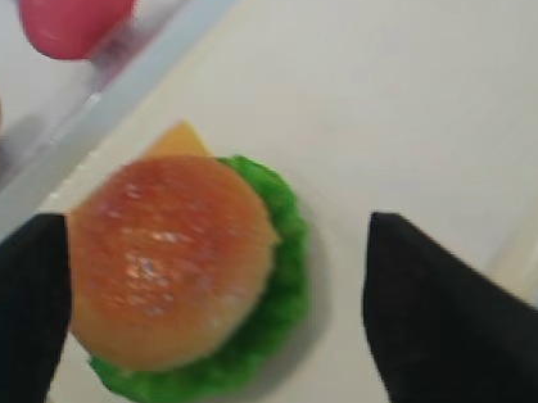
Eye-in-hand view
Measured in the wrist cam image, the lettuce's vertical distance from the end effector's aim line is 13 centimetres down.
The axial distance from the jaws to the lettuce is 10 centimetres.
